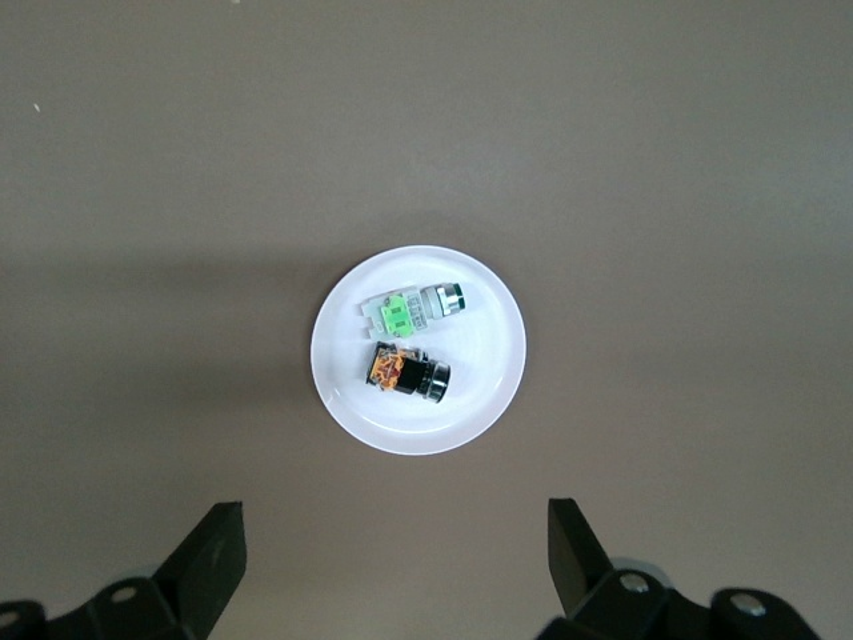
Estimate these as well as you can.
What distance lies between the white plate located at (477,340) and the tips of the gripper? A rough figure will do.
30 centimeters.
